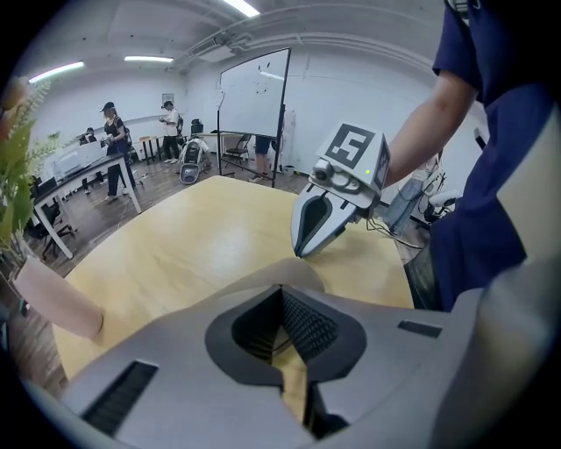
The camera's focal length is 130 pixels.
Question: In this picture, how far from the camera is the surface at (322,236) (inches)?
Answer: about 6.8 inches

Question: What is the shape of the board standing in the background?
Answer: The board is rectangular.

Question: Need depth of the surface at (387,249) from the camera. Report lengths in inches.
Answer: about 10.1 inches

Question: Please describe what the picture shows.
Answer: The picture shows a wide-angle view of an indoor workspace in which a person in dark blue clothing holds a gripper device bearing a black-and-white marker over a light wood-coloured table, with another gripper in the foreground and several people in the background.

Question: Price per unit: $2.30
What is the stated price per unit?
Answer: $2.30 per unit

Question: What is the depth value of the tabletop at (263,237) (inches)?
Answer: about 9.7 inches

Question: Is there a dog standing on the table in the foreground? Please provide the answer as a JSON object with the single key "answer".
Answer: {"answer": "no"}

